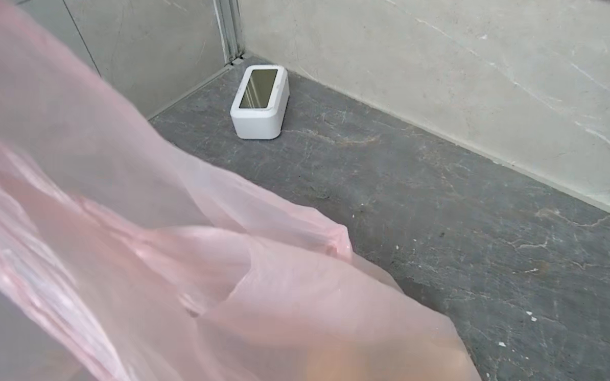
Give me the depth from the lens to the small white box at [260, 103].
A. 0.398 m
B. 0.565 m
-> B.
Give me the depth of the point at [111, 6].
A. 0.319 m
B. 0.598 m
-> B.
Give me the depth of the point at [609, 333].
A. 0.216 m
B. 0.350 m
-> B.
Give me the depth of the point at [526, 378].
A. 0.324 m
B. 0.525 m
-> A.
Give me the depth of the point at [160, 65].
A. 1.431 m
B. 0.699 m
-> B.
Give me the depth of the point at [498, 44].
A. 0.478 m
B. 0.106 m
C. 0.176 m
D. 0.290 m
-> A.
